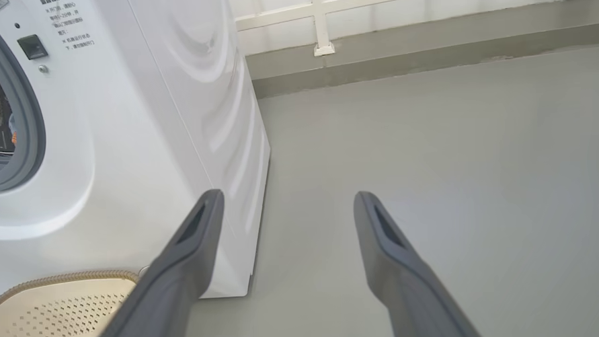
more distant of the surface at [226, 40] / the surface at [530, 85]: The surface at [530, 85]
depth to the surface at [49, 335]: 54.1 cm
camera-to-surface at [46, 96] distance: 33.1 cm
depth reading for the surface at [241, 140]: 60.9 cm
